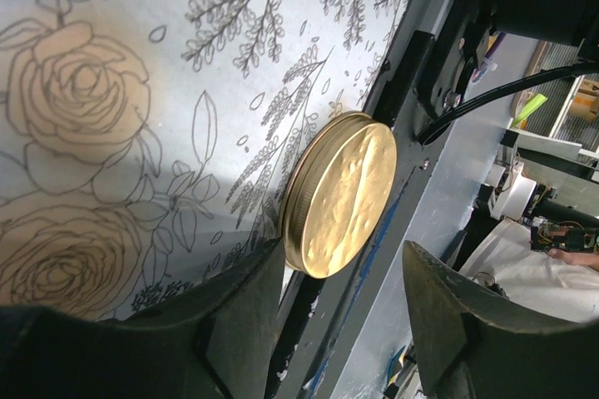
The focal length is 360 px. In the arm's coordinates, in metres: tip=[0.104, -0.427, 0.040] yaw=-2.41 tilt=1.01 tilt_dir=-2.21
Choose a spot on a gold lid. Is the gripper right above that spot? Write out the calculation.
Gold lid: pixel (340, 183)
Where the gripper would land: (313, 233)
Gap right in the picture: about 0.020 m
Gap up in the picture: about 0.015 m
Picture right, in the arm's axes = (cos(yaw), sin(yaw)) = (cos(-2.41), sin(-2.41)) = (-0.744, -0.668)
Picture up, in the arm's axes = (-sin(yaw), cos(yaw)) = (0.668, -0.744)
Move = gap right * picture right + gap up * picture up = 0.020 * (-0.744, -0.668) + 0.015 * (0.668, -0.744) = (-0.005, -0.025) m
Target = tip + move = (0.104, -0.427) + (-0.005, -0.025) = (0.099, -0.452) m
Distance to move = sqrt((-0.005)^2 + (-0.025)^2) = 0.025 m
Lined up (within 0.02 m)? 0.025 >= 0.02, so no
